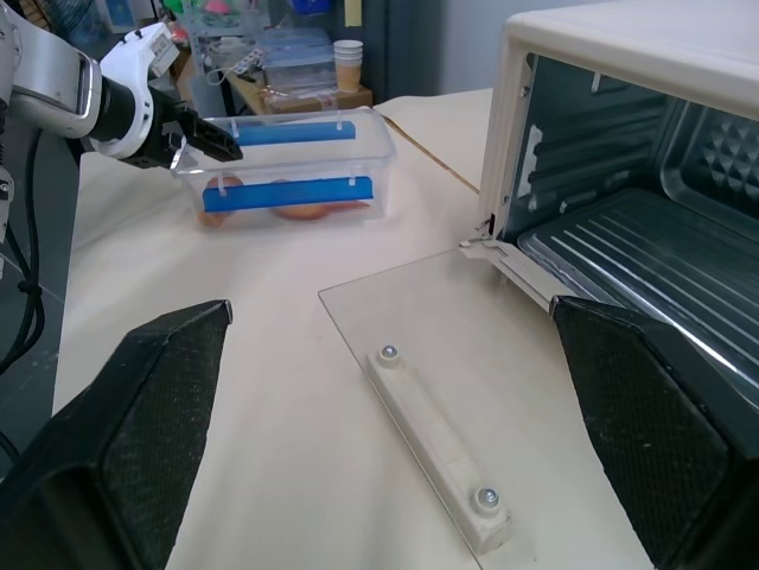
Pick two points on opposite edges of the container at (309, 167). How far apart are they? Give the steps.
Real span ≈ 17.4 cm
Endpoints: (176, 176), (389, 163)
Span in pixels = √((389 − 176)² + (176 − 163)²) = 213 px
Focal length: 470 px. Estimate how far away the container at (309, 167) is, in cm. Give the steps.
Depth = focal length × real span ÷ span in pixels = 470 × 17.4 ÷ 213 = 38.4 cm
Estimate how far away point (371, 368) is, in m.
0.275
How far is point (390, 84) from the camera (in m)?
0.956
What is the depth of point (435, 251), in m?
0.409
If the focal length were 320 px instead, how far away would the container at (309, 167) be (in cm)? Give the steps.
Depth = focal length × real span ÷ span in pixels = 320 × 17.4 ÷ 213 = 26.1 cm
